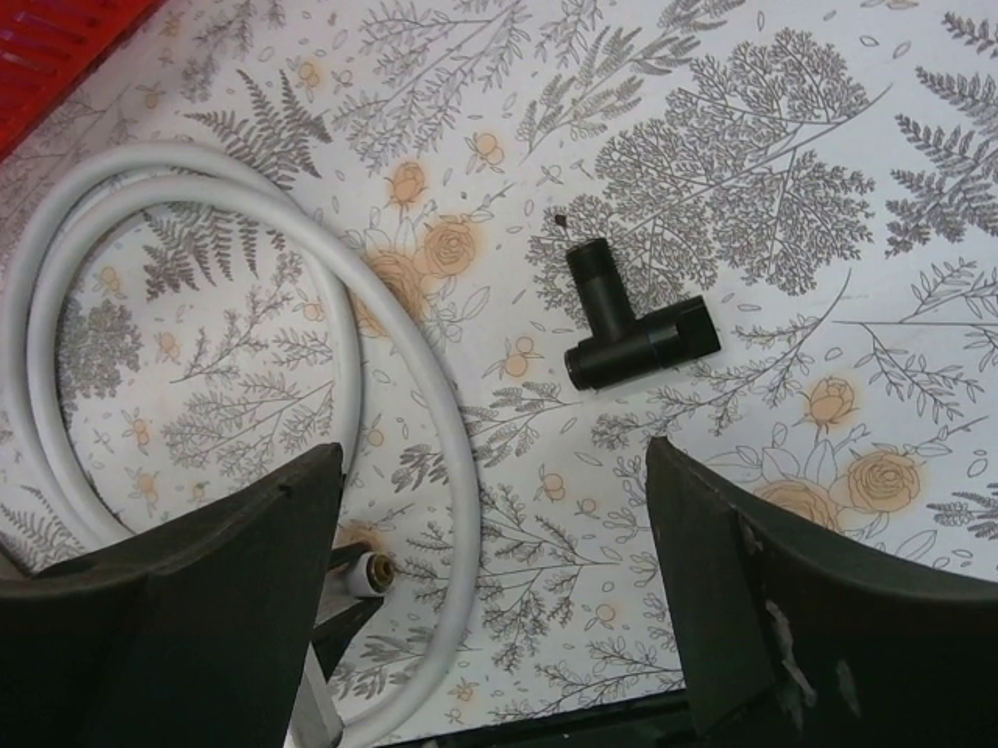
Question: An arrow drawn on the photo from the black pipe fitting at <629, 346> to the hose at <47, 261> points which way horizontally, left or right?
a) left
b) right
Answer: a

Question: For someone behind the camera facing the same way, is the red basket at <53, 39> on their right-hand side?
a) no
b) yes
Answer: a

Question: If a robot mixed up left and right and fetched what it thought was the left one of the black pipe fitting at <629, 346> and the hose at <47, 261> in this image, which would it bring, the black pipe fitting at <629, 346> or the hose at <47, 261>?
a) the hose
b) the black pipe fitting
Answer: b

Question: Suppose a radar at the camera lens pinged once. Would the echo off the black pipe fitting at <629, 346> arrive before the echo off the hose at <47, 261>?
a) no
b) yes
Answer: b

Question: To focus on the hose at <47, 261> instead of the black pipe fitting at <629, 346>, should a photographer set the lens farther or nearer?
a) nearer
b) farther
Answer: b

